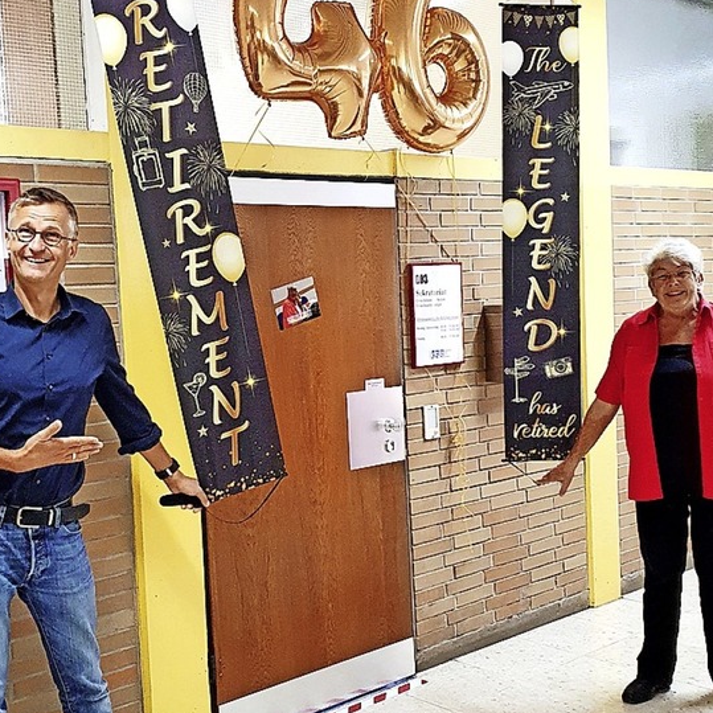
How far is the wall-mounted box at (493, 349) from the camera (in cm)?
482.4
